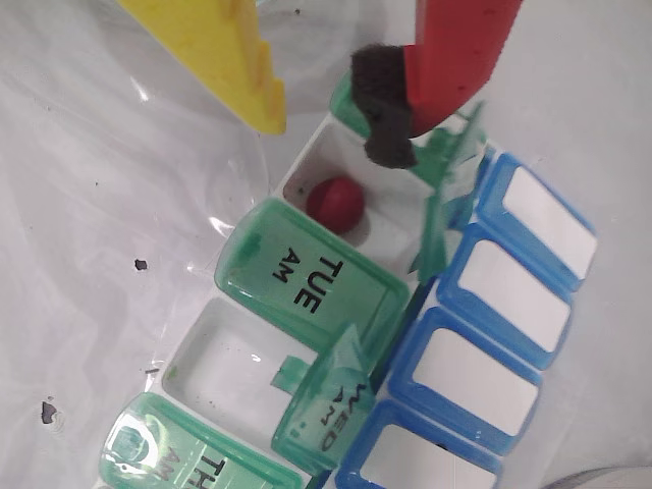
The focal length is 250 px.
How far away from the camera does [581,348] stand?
136 millimetres

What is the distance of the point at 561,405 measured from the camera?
0.465 ft

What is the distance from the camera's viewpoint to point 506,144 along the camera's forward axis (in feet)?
0.463

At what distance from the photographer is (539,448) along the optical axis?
147 mm

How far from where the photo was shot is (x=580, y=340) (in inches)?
5.35

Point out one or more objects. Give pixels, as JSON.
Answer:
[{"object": "shut TUE AM lid", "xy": [306, 280]}]

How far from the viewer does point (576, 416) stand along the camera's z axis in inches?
5.47

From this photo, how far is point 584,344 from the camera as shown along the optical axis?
0.135 m
